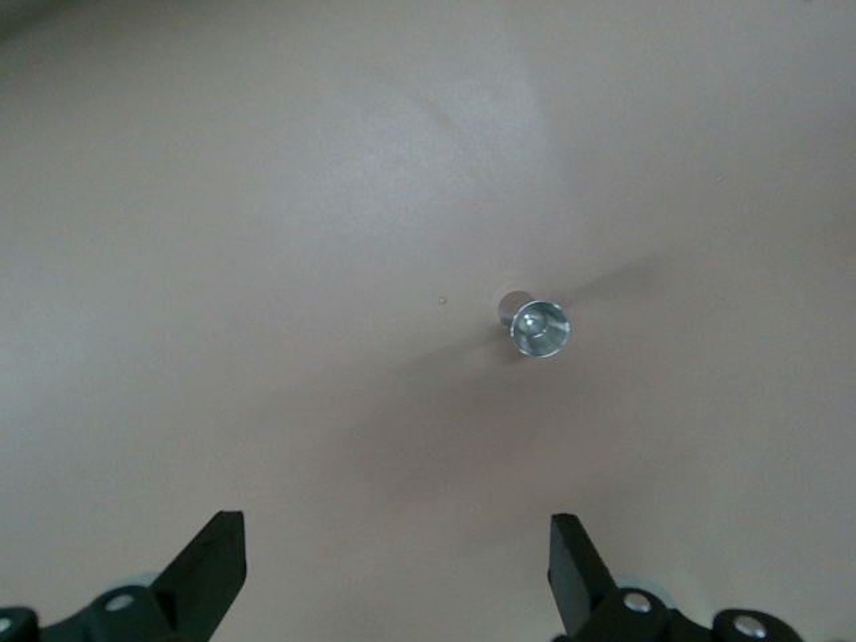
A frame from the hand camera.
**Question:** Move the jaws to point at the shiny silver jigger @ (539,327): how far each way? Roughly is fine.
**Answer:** 0.10 m to the right and 0.04 m up.

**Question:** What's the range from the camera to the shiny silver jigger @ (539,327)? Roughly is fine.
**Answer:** 0.44 m.

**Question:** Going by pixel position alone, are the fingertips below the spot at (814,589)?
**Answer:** No.

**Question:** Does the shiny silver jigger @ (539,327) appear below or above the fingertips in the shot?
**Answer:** Above.

